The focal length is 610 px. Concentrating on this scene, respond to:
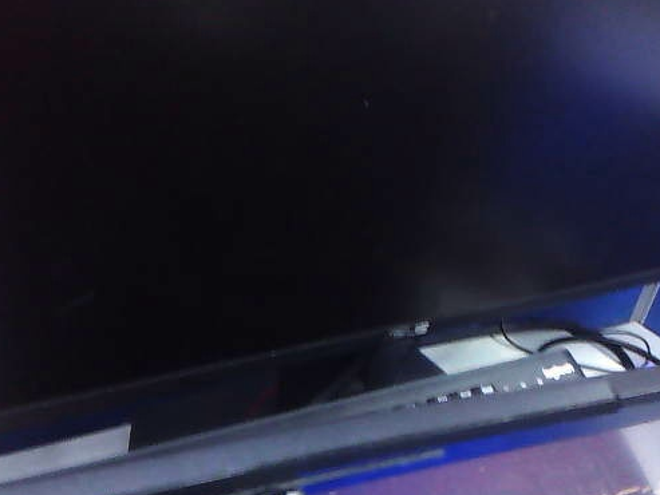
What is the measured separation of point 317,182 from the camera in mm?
258

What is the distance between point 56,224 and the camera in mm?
216

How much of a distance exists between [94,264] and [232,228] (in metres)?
0.054

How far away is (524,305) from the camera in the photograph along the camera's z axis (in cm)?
37.9

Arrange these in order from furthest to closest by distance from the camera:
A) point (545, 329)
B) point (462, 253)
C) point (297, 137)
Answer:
point (545, 329) → point (462, 253) → point (297, 137)

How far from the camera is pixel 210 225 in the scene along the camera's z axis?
0.805 feet

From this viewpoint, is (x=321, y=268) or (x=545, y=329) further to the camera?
(x=545, y=329)

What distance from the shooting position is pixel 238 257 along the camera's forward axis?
10.22 inches

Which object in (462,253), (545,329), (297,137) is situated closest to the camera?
(297,137)

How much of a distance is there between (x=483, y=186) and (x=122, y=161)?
17.6 cm

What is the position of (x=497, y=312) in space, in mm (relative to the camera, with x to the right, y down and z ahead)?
(102, 40, 370)

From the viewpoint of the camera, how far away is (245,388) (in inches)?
16.99

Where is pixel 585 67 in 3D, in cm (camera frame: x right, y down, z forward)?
(12.5, -8.8, 29.6)

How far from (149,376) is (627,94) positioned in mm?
279

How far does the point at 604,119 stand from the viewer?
1.061 ft

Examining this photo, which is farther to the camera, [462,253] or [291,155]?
[462,253]

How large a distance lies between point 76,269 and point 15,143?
53mm

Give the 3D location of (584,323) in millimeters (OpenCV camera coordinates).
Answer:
(302, 90, 717)

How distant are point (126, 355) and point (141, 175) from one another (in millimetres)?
83

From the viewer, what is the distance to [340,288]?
298 mm

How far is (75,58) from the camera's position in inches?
7.55

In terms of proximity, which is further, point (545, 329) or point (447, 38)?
point (545, 329)

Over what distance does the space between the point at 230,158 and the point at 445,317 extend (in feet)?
0.562
